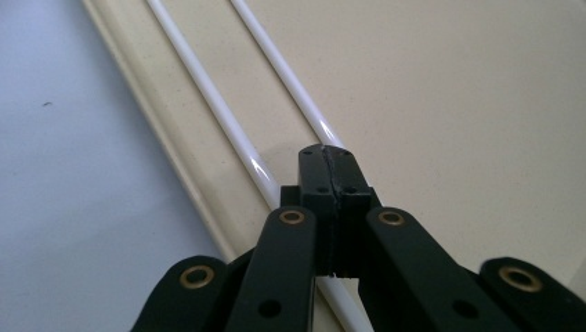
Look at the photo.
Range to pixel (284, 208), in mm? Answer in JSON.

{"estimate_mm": 76}

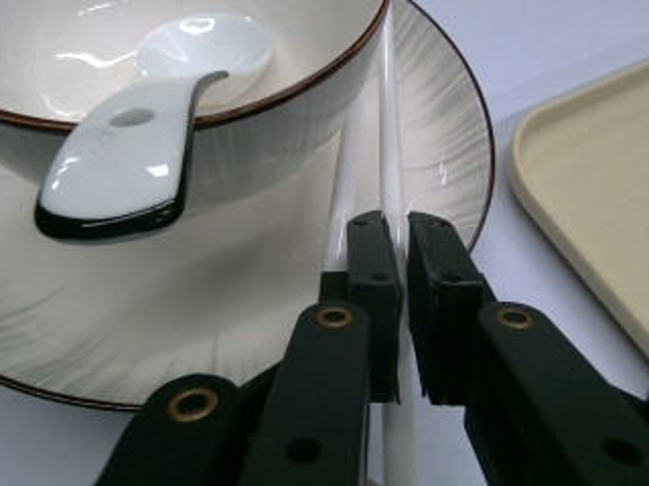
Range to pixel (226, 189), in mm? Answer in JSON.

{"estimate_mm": 98}

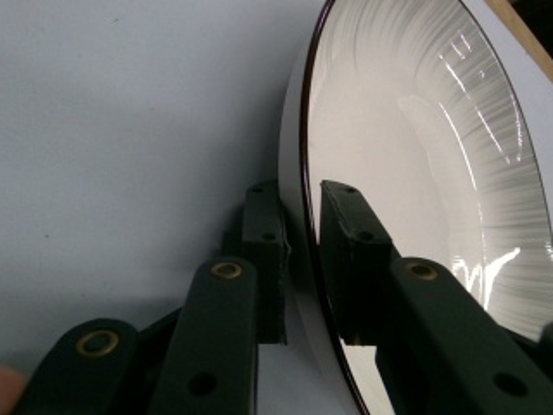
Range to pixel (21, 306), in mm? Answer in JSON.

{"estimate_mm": 68}

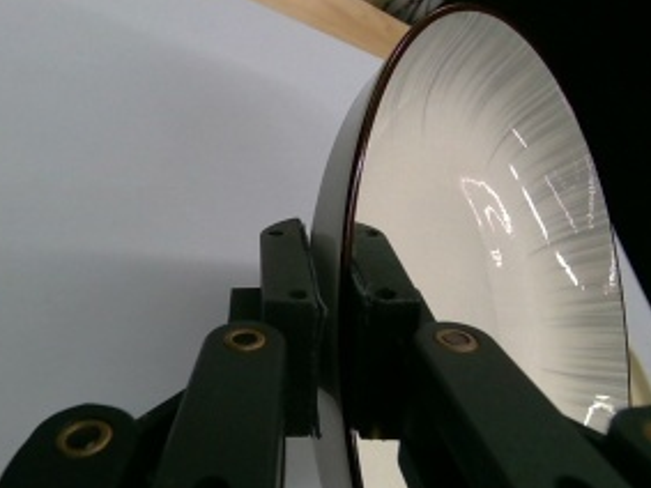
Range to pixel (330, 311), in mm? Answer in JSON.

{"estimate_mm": 89}

